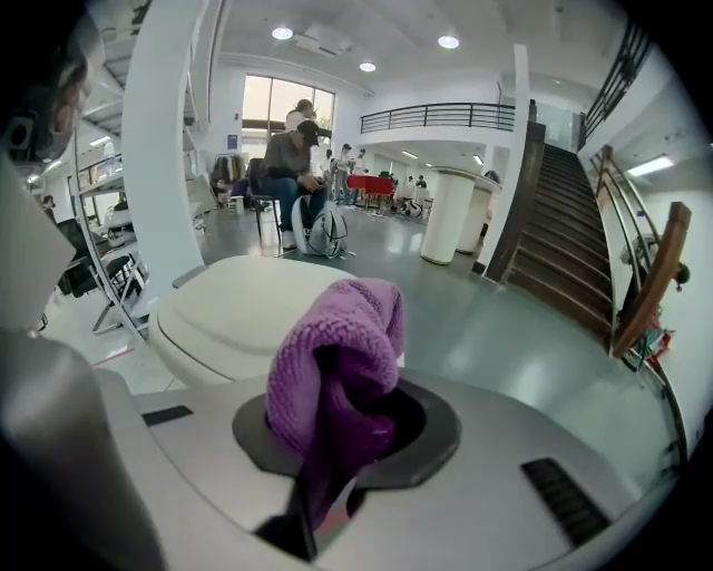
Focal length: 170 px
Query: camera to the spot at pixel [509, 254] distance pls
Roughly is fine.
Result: 106cm.
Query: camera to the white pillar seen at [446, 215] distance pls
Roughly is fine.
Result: 118cm.
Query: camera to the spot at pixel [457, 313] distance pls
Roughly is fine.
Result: 83cm.
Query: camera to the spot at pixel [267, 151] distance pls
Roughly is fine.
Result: 116cm.
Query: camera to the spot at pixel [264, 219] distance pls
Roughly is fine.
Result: 242cm.
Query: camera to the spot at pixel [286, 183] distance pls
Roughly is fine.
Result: 116cm.
